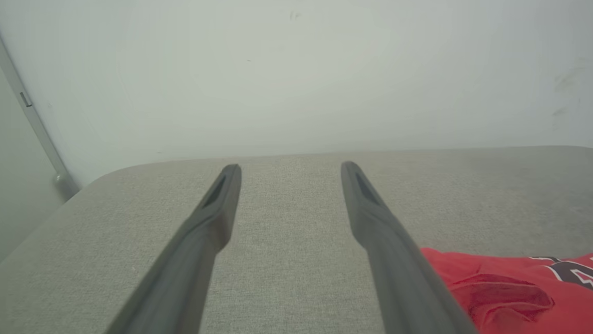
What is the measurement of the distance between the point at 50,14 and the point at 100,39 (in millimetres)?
111

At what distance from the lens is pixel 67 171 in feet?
2.434

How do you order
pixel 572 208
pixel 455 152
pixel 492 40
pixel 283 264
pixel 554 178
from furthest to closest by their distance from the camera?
pixel 492 40, pixel 455 152, pixel 554 178, pixel 572 208, pixel 283 264

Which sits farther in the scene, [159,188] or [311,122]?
[311,122]

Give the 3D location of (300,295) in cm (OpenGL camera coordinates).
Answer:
(0.4, -12.4, -25.0)

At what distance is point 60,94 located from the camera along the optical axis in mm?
618

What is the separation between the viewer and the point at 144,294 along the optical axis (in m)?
0.059

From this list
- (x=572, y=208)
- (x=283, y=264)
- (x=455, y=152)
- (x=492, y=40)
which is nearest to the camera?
(x=283, y=264)

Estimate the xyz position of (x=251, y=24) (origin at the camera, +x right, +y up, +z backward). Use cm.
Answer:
(-9.8, 31.0, -53.6)

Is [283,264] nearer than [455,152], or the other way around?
[283,264]

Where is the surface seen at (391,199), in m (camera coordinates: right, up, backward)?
(0.136, -0.046, -0.362)

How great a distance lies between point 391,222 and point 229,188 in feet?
0.176

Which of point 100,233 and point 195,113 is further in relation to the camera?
point 195,113

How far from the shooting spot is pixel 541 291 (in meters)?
0.165

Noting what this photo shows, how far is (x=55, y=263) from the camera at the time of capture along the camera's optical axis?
30.3 cm

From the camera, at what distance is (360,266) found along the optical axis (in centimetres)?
27.3

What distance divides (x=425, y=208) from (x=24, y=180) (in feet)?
2.937

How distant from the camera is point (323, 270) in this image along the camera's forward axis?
272 millimetres

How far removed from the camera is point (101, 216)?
37.2cm

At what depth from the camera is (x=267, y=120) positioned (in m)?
0.650

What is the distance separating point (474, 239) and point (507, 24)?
22.10 inches

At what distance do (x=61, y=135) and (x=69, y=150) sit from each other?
1.84 inches

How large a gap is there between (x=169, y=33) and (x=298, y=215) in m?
0.500
